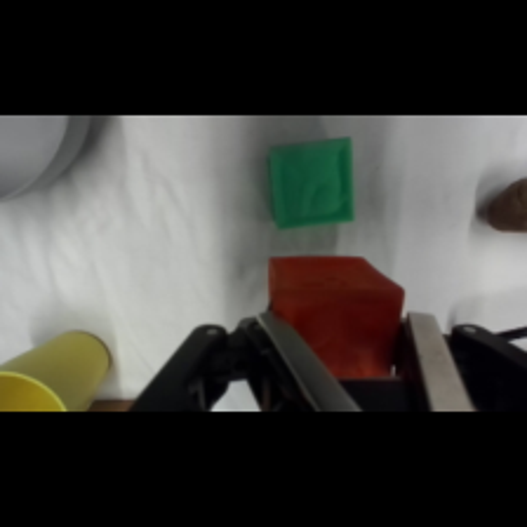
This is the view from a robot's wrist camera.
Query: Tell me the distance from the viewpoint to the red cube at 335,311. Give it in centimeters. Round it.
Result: That's 11 cm.
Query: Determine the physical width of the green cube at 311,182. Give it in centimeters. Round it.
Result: Around 5 cm across.
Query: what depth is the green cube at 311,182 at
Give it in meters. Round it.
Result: Close to 0.19 m.
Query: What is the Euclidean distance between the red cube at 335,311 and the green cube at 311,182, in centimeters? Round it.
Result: That's roughly 11 cm.
